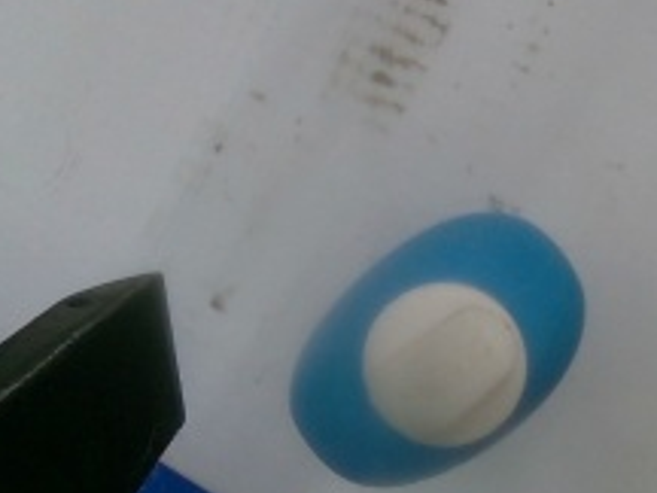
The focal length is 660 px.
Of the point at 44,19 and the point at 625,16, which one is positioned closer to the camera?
the point at 625,16

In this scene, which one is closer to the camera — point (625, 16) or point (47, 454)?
point (47, 454)

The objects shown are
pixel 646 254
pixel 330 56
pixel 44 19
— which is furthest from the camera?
pixel 44 19

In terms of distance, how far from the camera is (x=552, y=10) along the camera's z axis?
301 mm

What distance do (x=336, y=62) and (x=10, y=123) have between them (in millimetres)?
167

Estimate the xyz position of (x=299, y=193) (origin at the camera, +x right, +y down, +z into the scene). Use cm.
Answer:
(-1.3, -2.6, 32.9)

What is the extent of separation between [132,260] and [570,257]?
0.21 m

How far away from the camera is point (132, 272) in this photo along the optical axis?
34.7 centimetres

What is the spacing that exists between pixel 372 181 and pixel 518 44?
0.09 metres

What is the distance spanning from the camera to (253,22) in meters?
0.33

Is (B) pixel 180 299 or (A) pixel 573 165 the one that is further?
(B) pixel 180 299

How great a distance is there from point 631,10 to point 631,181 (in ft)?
0.26

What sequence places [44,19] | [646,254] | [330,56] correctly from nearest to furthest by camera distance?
[646,254]
[330,56]
[44,19]

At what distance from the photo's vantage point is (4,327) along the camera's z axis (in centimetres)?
36.3

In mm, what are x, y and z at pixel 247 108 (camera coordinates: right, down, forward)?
(-37, -67, 334)

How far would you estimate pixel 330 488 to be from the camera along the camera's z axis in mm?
327

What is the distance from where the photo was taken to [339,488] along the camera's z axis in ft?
1.07

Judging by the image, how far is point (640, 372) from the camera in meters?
0.29

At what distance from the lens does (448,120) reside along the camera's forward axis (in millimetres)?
312

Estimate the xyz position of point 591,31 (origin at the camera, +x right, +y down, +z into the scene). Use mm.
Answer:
(123, -101, 297)

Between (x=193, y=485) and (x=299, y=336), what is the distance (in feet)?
0.30

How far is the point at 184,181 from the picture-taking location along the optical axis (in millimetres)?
341
